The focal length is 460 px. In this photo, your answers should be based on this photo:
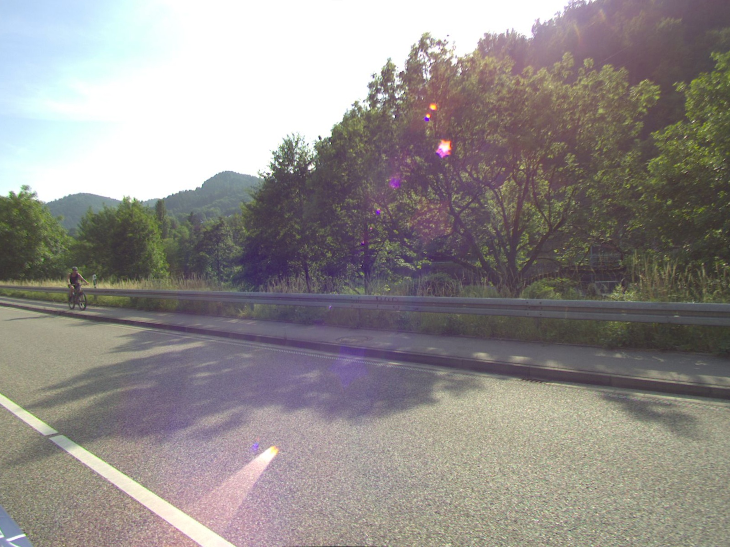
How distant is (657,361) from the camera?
6492mm

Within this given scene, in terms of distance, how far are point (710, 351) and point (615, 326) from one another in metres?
1.23

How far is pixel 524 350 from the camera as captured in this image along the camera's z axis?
752 centimetres

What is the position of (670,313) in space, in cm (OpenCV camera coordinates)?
(449, 58, 698)

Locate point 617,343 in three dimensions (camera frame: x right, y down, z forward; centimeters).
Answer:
(390, 104, 728)

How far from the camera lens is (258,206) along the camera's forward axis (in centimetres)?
2772

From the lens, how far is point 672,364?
20.6 ft

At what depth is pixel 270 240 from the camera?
26.4m

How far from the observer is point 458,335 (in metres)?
8.89

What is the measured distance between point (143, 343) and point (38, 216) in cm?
5265

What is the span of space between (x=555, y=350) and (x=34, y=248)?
58.8m

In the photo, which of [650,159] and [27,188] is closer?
[650,159]

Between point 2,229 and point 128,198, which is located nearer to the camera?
point 2,229

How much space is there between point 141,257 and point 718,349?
63366 mm

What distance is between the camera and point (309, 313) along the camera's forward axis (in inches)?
465

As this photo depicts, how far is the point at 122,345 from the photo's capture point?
9.89m

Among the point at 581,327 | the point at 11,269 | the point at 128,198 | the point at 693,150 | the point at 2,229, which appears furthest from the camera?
the point at 128,198

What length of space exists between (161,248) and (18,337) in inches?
2425

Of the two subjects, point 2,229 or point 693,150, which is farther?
point 2,229

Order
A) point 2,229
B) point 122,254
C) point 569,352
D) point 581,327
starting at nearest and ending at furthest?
point 569,352, point 581,327, point 2,229, point 122,254

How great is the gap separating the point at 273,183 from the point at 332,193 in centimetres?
634

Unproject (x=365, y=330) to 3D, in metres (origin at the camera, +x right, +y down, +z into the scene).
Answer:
(0.01, 1.23, 10.19)

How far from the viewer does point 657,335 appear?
7.30 metres
